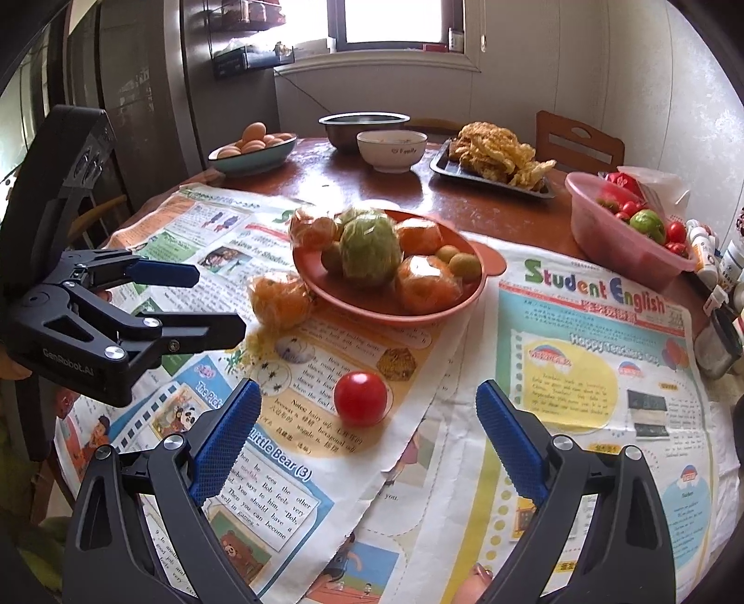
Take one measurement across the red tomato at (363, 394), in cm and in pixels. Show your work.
Physical size ≈ 3.0 cm
Edges: (363, 370), (363, 427)
Size in the image = 427 - 370 = 57 px
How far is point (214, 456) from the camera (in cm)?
6.8
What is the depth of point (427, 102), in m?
0.98
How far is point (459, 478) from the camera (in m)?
0.12
